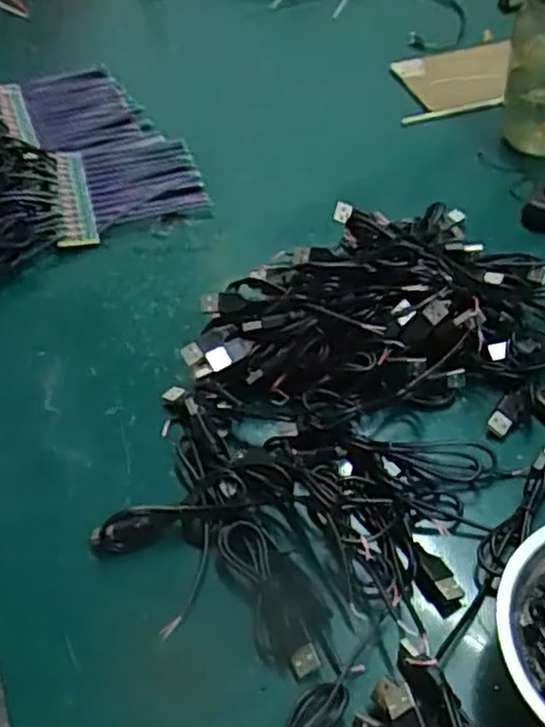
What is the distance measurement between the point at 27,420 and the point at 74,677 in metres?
0.197

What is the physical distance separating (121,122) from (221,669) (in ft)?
1.932

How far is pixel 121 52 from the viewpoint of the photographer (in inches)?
49.29

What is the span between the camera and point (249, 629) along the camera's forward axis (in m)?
0.336

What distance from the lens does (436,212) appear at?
570 millimetres

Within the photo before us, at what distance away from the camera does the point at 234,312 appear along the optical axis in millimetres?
468

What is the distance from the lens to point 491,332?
449 millimetres

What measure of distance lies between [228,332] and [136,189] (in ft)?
0.859

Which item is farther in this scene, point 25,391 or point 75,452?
point 25,391

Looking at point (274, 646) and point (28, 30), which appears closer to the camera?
point (274, 646)

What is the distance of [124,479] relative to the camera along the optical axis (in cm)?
42.0

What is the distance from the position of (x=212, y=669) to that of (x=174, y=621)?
0.034 m

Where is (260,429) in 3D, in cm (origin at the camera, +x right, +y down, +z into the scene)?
(-0.7, 4.1, 43.4)

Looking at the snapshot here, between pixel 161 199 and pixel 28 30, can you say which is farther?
pixel 28 30

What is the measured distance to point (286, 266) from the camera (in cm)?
48.3

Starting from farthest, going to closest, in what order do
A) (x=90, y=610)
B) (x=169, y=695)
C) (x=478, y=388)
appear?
(x=478, y=388), (x=90, y=610), (x=169, y=695)

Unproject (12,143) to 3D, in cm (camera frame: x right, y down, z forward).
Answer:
(-22.6, -19.0, 67.1)

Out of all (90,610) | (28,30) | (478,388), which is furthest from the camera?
(28,30)

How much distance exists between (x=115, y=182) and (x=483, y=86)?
373mm

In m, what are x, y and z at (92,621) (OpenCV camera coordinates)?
(-0.089, 0.129, 0.350)

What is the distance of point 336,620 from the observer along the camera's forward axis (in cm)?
32.9

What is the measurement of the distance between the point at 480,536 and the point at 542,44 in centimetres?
44.8

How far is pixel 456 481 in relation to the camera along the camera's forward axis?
390mm
